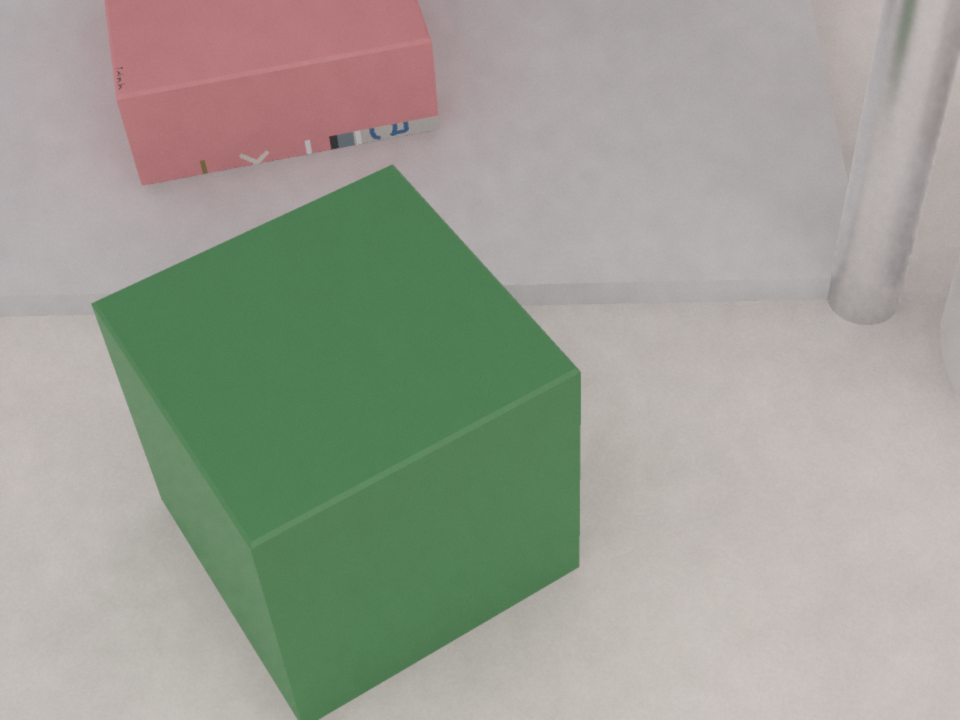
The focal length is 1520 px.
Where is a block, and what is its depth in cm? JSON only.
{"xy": [353, 434], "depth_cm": 25.0}
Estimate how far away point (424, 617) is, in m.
0.282
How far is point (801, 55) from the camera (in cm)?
39.2
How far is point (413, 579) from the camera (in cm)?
27.1
